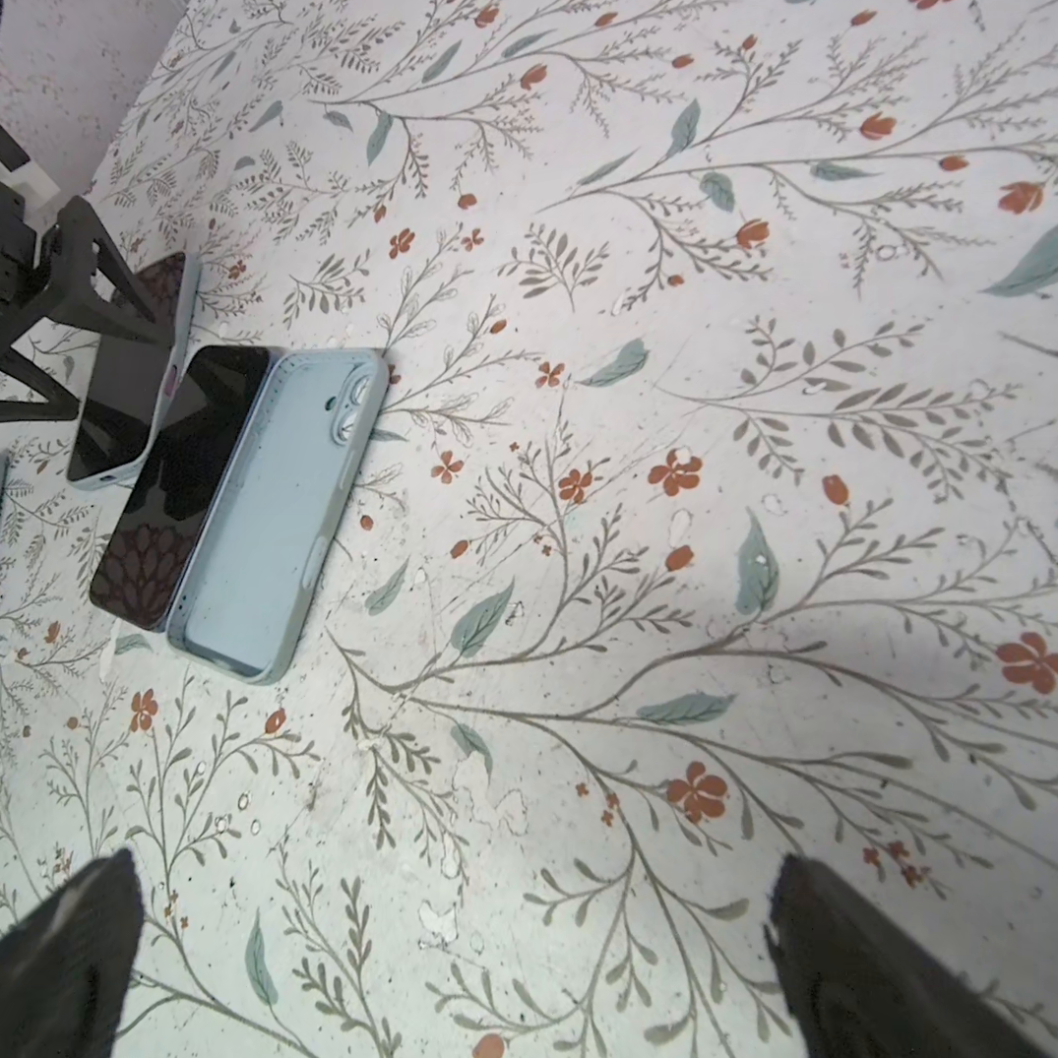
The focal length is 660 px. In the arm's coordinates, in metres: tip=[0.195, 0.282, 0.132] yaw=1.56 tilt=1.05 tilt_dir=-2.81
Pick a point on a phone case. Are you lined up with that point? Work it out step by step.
Phone case: pixel (246, 590)
Going straight down, the gripper lands at: (665, 895)
Gap right in the picture ≈ -0.171 m
Gap up in the picture ≈ 0.117 m
Picture right, in the arm's axes = (cos(yaw), sin(yaw)) = (cos(1.56), sin(1.56)) = (0.011, 1.000)
Picture up, in the arm's axes = (-sin(yaw), cos(yaw)) = (-1.000, 0.011)
Move = gap right × picture right + gap up × picture up = -0.171 × (0.011, 1.000) + 0.117 × (-1.000, 0.011) = (-0.119, -0.170) m
Target = tip + move = (0.195, 0.282) + (-0.119, -0.170) = (0.076, 0.112) m
Distance to move = √((-0.119)² + (-0.170)²) = 0.208 m
Lined up (within 0.02 m)? 0.208 ≥ 0.02, so no
